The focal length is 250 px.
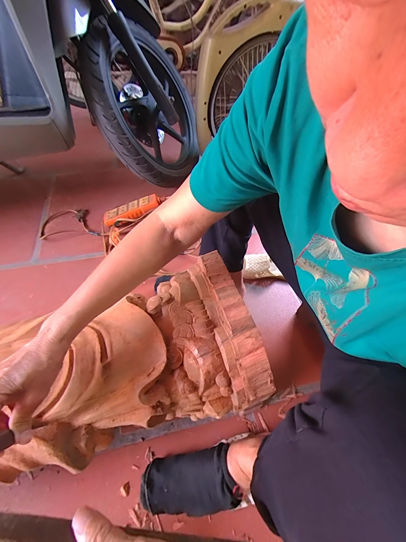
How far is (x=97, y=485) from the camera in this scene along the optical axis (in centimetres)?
43.9

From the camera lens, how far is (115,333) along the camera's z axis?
42.7cm

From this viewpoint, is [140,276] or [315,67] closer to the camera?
[315,67]

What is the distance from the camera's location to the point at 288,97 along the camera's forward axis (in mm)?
205

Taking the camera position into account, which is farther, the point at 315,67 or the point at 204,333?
the point at 204,333

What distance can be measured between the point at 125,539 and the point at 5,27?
3.011ft

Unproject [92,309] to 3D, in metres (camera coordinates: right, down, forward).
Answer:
(-0.148, 0.052, 0.331)

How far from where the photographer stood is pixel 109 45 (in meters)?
0.754

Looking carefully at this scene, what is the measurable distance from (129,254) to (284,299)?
49.8 cm

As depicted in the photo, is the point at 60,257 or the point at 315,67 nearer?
the point at 315,67

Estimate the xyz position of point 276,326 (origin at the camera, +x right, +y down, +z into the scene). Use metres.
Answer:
(0.192, 0.146, 0.649)

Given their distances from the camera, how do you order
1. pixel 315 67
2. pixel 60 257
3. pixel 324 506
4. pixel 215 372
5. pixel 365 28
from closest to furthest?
pixel 365 28 < pixel 315 67 < pixel 324 506 < pixel 215 372 < pixel 60 257

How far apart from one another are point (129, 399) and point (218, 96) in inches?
38.46

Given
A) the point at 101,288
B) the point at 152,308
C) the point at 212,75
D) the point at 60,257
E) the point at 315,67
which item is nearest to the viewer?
the point at 315,67

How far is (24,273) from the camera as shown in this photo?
71.3 cm

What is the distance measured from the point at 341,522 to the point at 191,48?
1825 millimetres

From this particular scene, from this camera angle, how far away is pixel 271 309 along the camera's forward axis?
679mm

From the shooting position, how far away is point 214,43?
0.777m

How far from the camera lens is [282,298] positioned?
27.66 inches

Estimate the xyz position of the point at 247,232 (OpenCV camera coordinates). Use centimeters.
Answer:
(9.6, -8.4, 53.6)

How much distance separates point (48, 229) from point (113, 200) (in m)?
0.241

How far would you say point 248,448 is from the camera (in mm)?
399

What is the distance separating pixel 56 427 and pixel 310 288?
0.416 m
